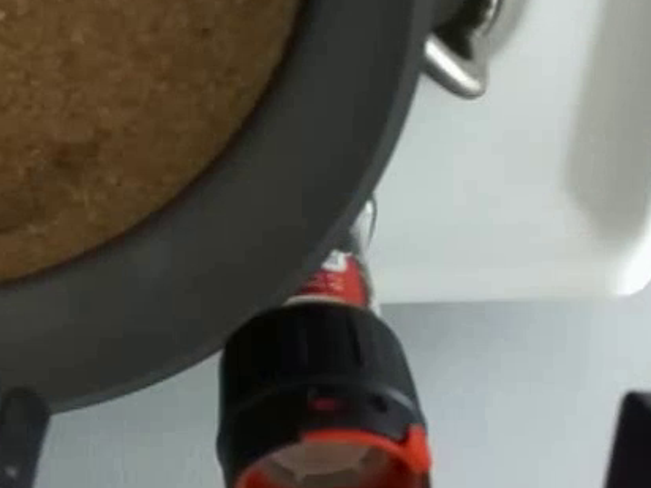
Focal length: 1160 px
Seen from the camera, the spot at (575, 101) lies at a depth of 31.9 centimeters.
The spot at (639, 431) and the spot at (575, 101) are 16.7 centimeters apart.
The camera sees the spot at (639, 431) at a depth of 16.5 centimeters.
The camera is separated from the spot at (234, 327) by 26.0 centimeters.
The spot at (111, 354) lies at roughly 26.9 centimeters from the camera.
